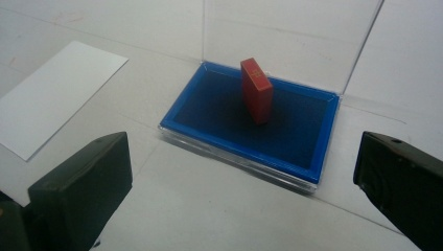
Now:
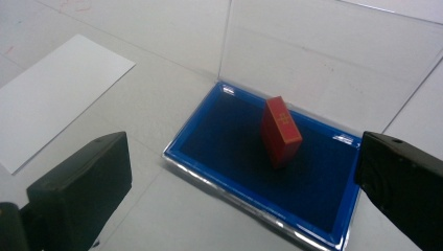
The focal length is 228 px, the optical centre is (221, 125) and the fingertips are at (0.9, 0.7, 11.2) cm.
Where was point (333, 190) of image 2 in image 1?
[309, 136]
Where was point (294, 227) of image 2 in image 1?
[278, 170]
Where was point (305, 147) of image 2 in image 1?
[282, 105]
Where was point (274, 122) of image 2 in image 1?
[249, 77]
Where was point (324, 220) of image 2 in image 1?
[303, 159]
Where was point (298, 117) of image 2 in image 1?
[275, 82]
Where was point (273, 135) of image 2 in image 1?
[250, 91]
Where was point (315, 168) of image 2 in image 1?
[292, 121]
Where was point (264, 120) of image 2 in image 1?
[243, 83]
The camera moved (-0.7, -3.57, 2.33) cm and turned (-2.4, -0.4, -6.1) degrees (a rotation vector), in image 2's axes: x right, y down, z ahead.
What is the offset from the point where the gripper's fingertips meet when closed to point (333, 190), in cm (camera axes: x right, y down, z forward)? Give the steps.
Match in image 1: (309, 136)
Lens distortion: small
Corrected for the turn = (309, 136) rotated by (2.4, 0.4, 6.1) degrees = (309, 136)
Disparity in y = 136 − 190 = -54 px
Pixels from centre = 136 − 125 = 11 px
Depth = (focal length × move down − pixels from centre × move ahead) / disparity = (228 × (-3.57) − 11 × 2.33) / (-54) = (-813.96 − 25.63) / (-54) = -839.59 / (-54) = 15.5 cm
Right of the camera = (x − centre x) × depth / focal length = (333 − 221) × 15.5 / 228 = 7.6 cm
Down from the camera = (y − centre y) × depth / focal length = (190 − 125) × 15.5 / 228 = 4.4 cm
From the fingertips = (right, down, depth) − fingertips = (7.6, 4.4, 15.5) − (0.9, 0.7, 11.2) = (6.7, 3.7, 4.3) cm
Between the fingers? no
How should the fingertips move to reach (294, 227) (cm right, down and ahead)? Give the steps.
Match in image 1: (278, 170)
Lens distortion: small
Corrected for the turn = (278, 170) rotated by (2.4, 0.4, 6.1) degrees = (275, 166)
Disparity in y = 166 − 227 = -61 px
Pixels from centre = 166 − 125 = 41 px
Depth = (focal length × move down − pixels from centre × move ahead) / disparity = (228 × (-3.57) − 41 × 2.33) / (-61) = (-813.96 − 95.53) / (-61) = -909.49 / (-61) = 14.9 cm
Right of the camera = (x − centre x) × depth / focal length = (294 − 221) × 14.9 / 228 = 4.8 cm
Down from the camera = (y − centre y) × depth / focal length = (227 − 125) × 14.9 / 228 = 6.7 cm
From the fingertips = (right, down, depth) − fingertips = (4.8, 6.7, 14.9) − (0.9, 0.7, 11.2) = (3.9, 6.0, 3.7) cm
Between the fingers? no
